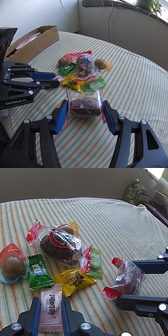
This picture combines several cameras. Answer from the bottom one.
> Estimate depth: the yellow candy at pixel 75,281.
5.4in
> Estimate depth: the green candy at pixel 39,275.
5.1in
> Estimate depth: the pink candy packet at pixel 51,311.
4.3in
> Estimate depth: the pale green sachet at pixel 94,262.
6.8in
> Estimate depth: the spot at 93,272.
6.4in
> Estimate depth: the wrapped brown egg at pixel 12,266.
4.7in
